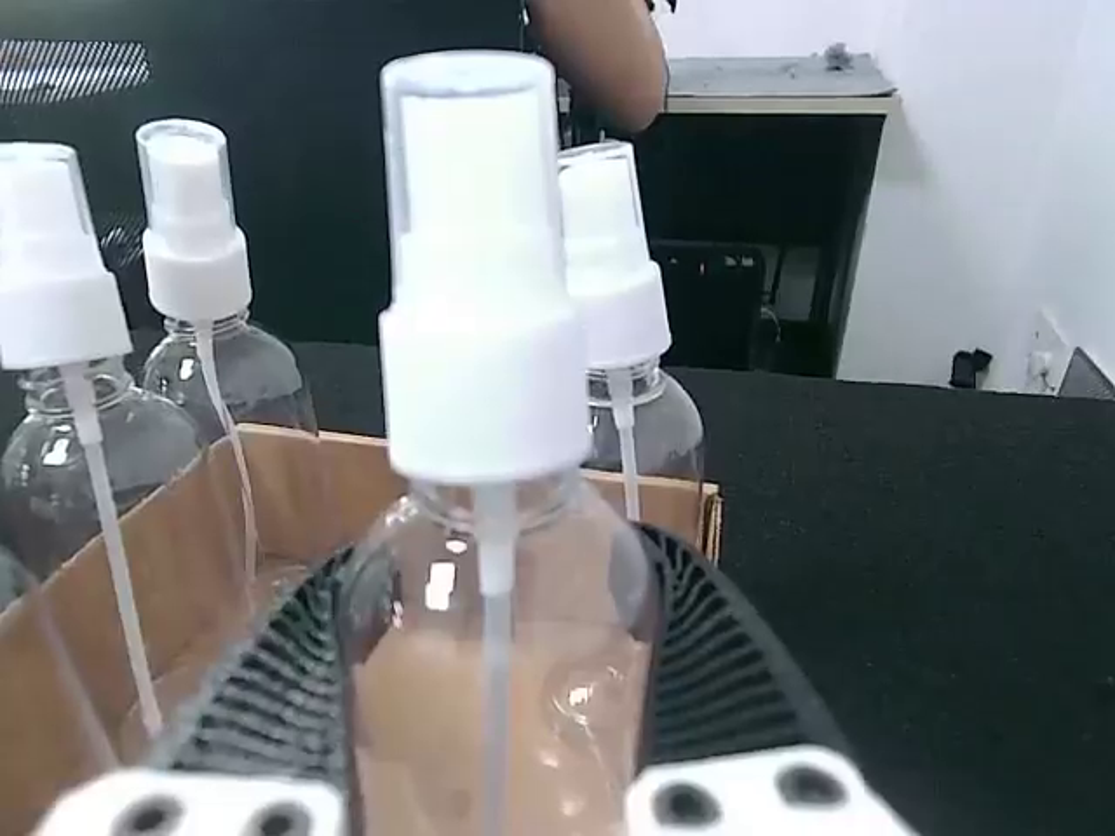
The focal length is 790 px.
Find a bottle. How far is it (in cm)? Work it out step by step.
Location: (645, 418)
Edge pixels: (613, 141), (647, 473)
Span in pixels = sqrt((647 - 613)^2 + (473 - 141)^2) = 334 px
Physical span: about 7.1 cm
Distance = focal length * physical span / span in pixels = 790 * 7.1 / 334 = 16.8 cm
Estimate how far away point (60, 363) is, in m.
0.17
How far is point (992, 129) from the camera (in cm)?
136.6
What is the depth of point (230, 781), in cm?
7.8
